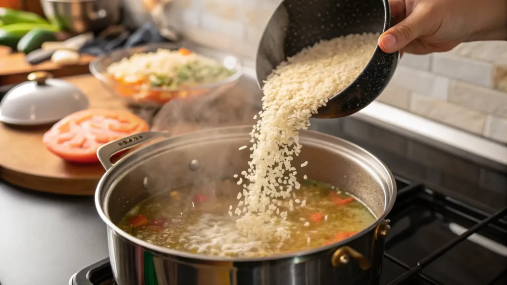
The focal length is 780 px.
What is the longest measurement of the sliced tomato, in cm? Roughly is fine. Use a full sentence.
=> At its longest, the sliced tomato measures roughly 13 centimetres.
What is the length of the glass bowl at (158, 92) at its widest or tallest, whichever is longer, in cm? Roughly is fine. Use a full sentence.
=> The longest measurement of the glass bowl at (158, 92) is around 22 centimetres.
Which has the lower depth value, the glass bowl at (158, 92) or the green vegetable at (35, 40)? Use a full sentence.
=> Between the green vegetable at (35, 40) and the glass bowl at (158, 92), the nearer to the camera turns out to be the glass bowl.
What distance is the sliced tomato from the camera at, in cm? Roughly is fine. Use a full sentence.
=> The camera sees the sliced tomato at a depth of 102 centimetres.
